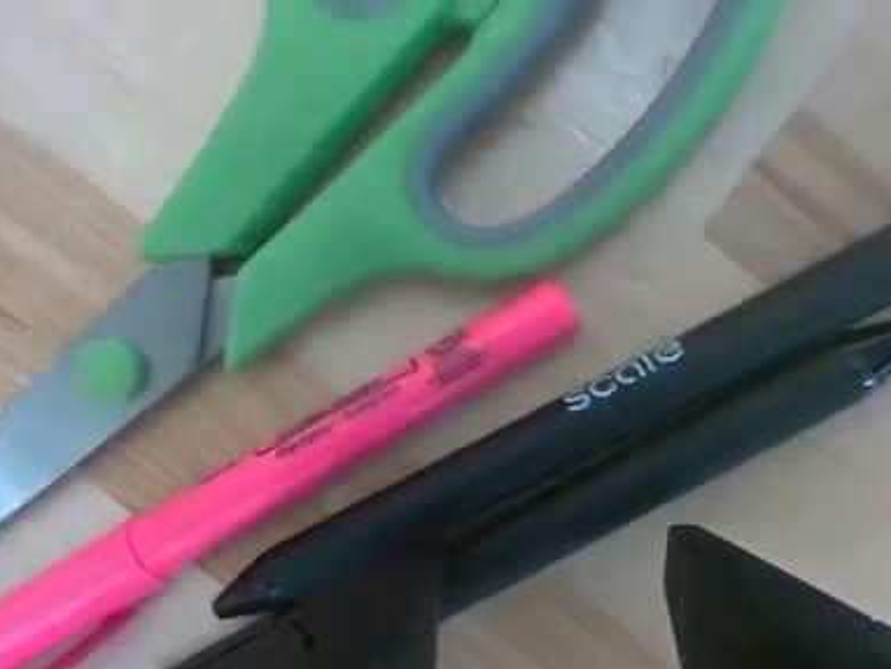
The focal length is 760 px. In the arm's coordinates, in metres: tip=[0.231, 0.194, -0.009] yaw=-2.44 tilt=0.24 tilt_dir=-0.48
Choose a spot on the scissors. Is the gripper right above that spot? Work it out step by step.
Scissors: pixel (432, 162)
Going straight down, the gripper lands at: (556, 548)
Gap right in the image ≈ -0.018 m
Gap up in the image ≈ 0.056 m
Image right, in the arm's axes = (cos(yaw), sin(yaw)) = (cos(-2.44), sin(-2.44)) = (-0.764, -0.645)
Image up, in the arm's axes = (-sin(yaw), cos(yaw)) = (0.645, -0.764)
Move = gap right × image right + gap up × image up = -0.018 × (-0.764, -0.645) + 0.056 × (0.645, -0.764) = (0.050, -0.031) m
Goal = tip + move = (0.231, 0.194) + (0.050, -0.031) = (0.281, 0.163) m
Distance to move = √(0.050² + (-0.031)²) = 0.059 m
Lined up (within 0.02 m)? 0.059 ≥ 0.02, so no
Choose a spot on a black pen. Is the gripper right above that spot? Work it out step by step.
Black pen: pixel (670, 399)
Going straight down, the gripper lands at: (556, 548)
Gap right in the image ≈ 0.015 m
Gap up in the image ≈ 0.023 m
Image right, in the arm's axes = (cos(yaw), sin(yaw)) = (cos(-2.44), sin(-2.44)) = (-0.764, -0.645)
Image up, in the arm's axes = (-sin(yaw), cos(yaw)) = (0.645, -0.764)
Move = gap right × image right + gap up × image up = 0.015 × (-0.764, -0.645) + 0.023 × (0.645, -0.764) = (0.003, -0.027) m
Goal = tip + move = (0.231, 0.194) + (0.003, -0.027) = (0.234, 0.167) m
Distance to move = √(0.003² + (-0.027)²) = 0.027 m
Lined up (within 0.02 m)? 0.027 ≥ 0.02, so no
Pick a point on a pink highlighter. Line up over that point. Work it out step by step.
Pink highlighter: pixel (257, 483)
Going straight down, the gripper lands at: (556, 548)
Gap right in the image ≈ -0.045 m
Gap up in the image ≈ 0.009 m
Image right, in the arm's axes = (cos(yaw), sin(yaw)) = (cos(-2.44), sin(-2.44)) = (-0.764, -0.645)
Image up, in the arm's axes = (-sin(yaw), cos(yaw)) = (0.645, -0.764)
Move = gap right × image right + gap up × image up = -0.045 × (-0.764, -0.645) + 0.009 × (0.645, -0.764) = (0.040, 0.022) m
Goal = tip + move = (0.231, 0.194) + (0.040, 0.022) = (0.271, 0.216) m
Distance to move = √(0.040² + 0.022²) = 0.046 m
Already lined up (within 0.02 m)? 0.046 ≥ 0.02, so no
